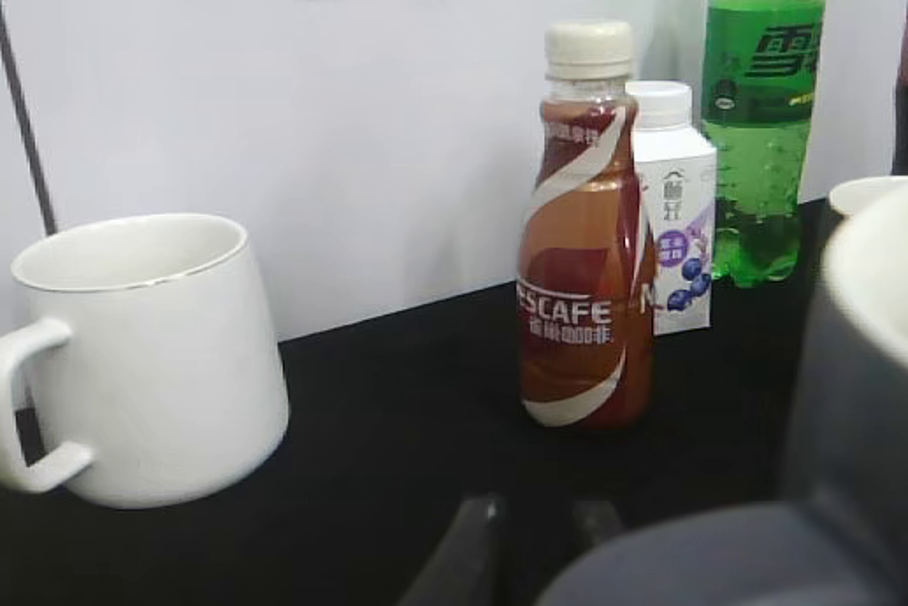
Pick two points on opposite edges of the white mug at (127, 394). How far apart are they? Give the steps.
True size ≈ 11.6 cm
Endpoints: (94, 223), (149, 506)
Size in the image = √((149 - 94)² + (506 - 223)²) = 288 px
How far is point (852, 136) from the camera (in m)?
0.633
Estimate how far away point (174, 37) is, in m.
0.373
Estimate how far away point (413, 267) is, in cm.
47.0
